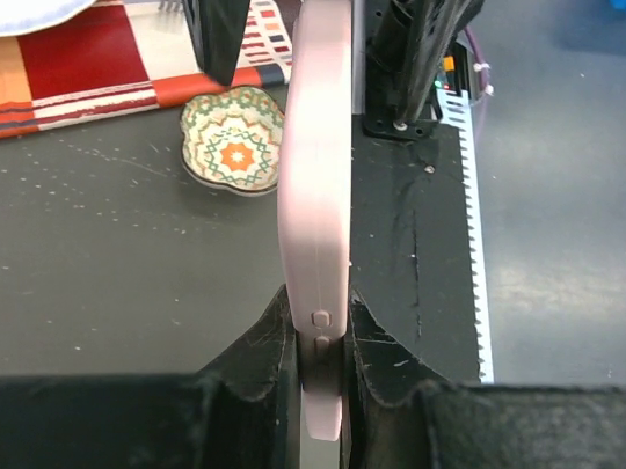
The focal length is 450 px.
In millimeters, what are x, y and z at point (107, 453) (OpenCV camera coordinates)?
(-14, 15, 31)

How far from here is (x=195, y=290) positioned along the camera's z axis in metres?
0.347

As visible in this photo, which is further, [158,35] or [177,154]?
[158,35]

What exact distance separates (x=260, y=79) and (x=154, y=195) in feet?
0.468

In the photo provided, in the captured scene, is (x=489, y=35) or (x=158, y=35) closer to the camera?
(x=158, y=35)

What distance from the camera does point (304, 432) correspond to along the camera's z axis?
32.6 cm

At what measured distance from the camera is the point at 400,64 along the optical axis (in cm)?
43.5

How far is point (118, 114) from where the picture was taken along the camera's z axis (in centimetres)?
37.5

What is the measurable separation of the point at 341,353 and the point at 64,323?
281mm

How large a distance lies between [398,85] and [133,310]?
0.316 metres

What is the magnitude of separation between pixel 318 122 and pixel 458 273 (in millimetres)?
348

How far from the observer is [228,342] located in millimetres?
339

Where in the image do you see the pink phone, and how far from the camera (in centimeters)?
(317, 158), 7.5 centimeters

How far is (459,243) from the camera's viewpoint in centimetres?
40.8

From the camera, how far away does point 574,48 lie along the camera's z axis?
21.39 inches

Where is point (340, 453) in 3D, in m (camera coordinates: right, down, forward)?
(0.020, 0.158, 0.324)

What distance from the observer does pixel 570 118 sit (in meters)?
0.499

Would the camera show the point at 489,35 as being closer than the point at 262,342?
No
